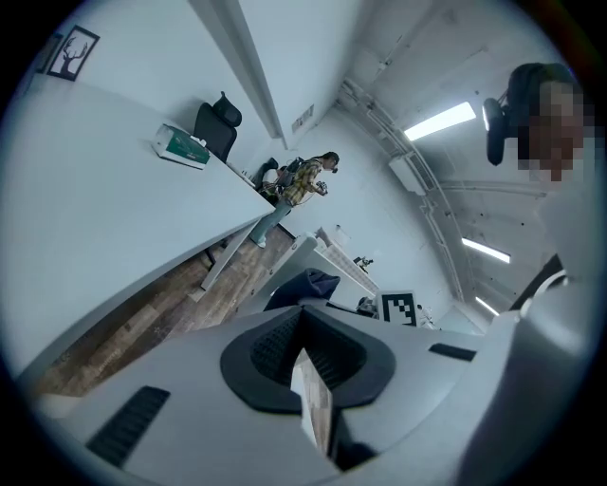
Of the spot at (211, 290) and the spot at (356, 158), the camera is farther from the spot at (356, 158).
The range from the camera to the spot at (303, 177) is five feet.
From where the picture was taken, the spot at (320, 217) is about ten feet away.
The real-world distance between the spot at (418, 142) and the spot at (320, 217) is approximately eight feet.
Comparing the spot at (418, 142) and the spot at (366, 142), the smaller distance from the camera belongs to the spot at (418, 142).
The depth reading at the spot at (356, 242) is eleven feet.
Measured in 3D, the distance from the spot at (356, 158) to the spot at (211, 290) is eleven feet.
